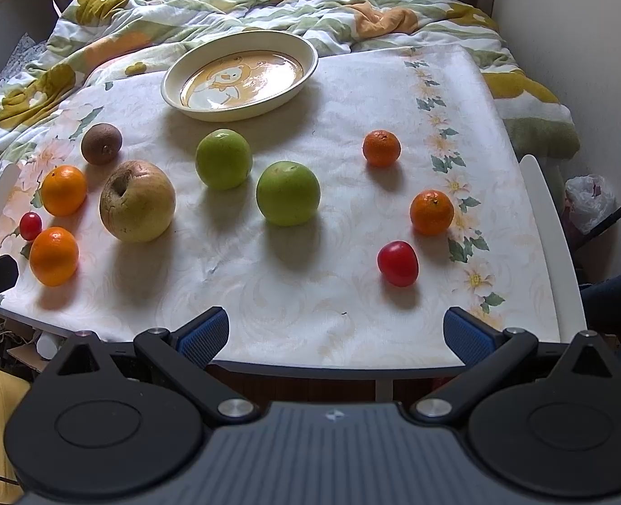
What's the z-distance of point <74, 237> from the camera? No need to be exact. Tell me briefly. About 29 centimeters from the camera.
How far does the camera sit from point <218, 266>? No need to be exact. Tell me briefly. 27 centimeters.
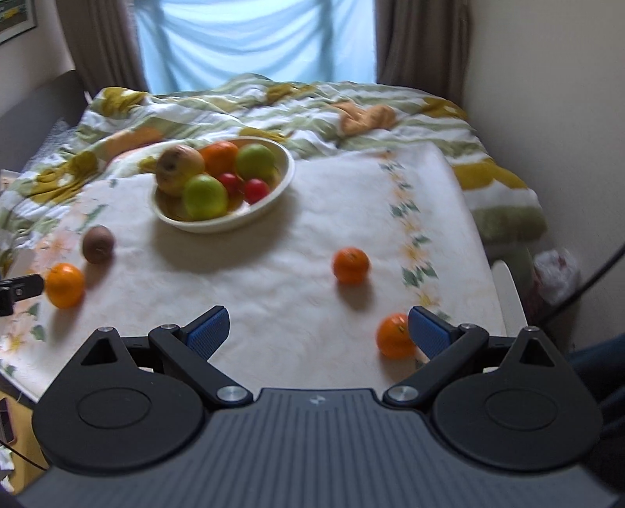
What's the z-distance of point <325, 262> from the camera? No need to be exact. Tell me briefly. About 30 centimeters from the camera.
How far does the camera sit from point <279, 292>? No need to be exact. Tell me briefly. 27 centimeters.
